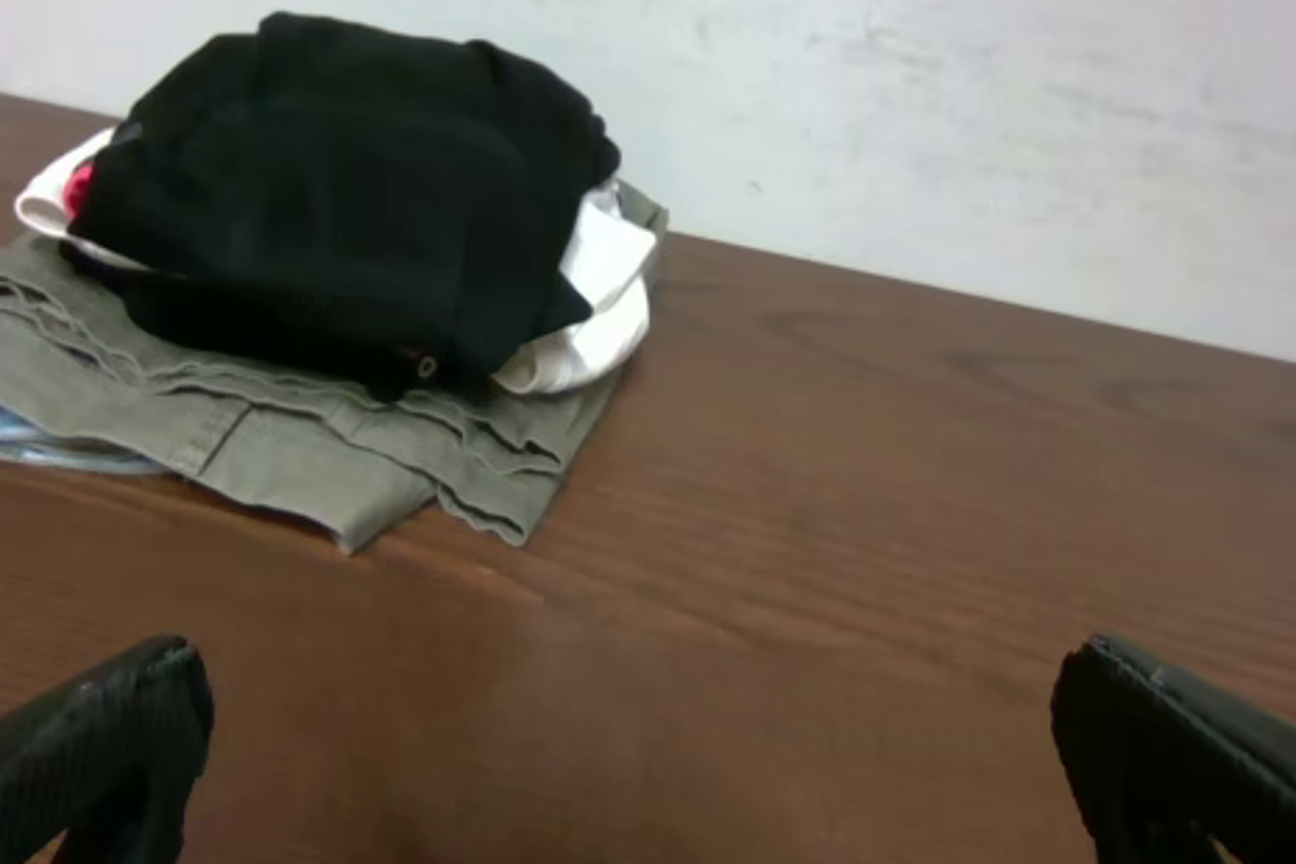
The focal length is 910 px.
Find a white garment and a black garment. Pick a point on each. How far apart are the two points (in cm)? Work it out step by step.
White garment: pixel (572, 358), depth: about 37.6 cm
Black garment: pixel (349, 171), depth: about 34.9 cm
Offset across the image: about 11.1 cm
Depth offset = 37.6 - 34.9 = 2.7 cm
Distance = sqrt(offset across the image^2 + depth offset^2) = sqrt(11.1^2 + 2.7^2) = 11.4 cm
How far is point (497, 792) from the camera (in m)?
0.257
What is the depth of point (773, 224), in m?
0.600
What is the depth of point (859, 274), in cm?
60.9
